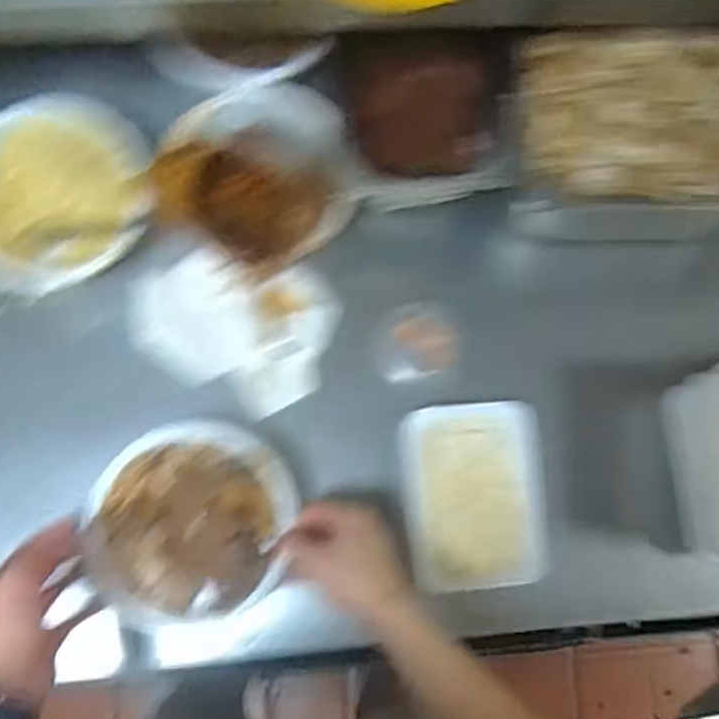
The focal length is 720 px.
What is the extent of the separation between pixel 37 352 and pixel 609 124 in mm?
566

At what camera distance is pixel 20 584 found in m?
0.527

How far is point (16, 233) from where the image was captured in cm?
69.8

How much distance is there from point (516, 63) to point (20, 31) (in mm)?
402

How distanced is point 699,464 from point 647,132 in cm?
29.9

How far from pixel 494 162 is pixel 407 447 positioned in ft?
0.908

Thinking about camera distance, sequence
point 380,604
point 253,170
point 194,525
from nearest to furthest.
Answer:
point 380,604
point 194,525
point 253,170

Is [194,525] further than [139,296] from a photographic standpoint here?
No

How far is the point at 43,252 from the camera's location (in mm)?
713

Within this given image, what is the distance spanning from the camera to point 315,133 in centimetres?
67.3

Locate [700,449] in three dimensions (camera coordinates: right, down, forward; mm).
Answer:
(304, 80, 615)

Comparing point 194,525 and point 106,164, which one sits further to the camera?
point 106,164

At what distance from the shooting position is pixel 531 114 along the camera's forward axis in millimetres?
663

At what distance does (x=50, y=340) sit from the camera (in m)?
0.699

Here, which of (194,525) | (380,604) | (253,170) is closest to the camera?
(380,604)

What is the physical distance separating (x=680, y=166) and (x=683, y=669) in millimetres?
1121

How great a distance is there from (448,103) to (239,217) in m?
0.227

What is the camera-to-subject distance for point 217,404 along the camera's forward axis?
27.21 inches

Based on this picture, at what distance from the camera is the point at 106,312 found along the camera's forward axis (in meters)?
0.707

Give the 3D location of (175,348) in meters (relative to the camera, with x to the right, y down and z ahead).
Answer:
(-0.173, -0.008, 0.698)

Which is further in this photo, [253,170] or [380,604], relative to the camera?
[253,170]

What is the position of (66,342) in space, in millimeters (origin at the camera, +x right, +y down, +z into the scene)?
(-275, -14, 702)

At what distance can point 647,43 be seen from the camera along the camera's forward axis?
2.075ft
